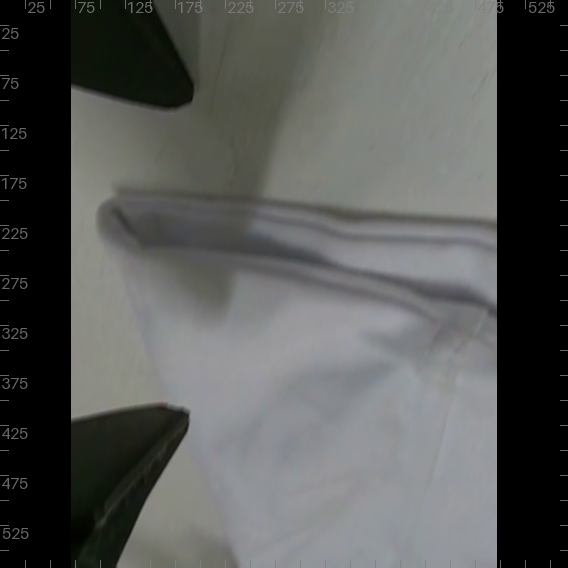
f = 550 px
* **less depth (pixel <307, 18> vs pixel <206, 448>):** Pixel <307, 18>.
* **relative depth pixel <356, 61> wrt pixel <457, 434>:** -2 in.
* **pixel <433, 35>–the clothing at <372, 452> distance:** 5 in.
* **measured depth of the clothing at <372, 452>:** 8 in.
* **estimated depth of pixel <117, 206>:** 7 in.
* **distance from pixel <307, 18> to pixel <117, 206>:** 4 in.
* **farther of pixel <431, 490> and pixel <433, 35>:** Pixel <431, 490>.
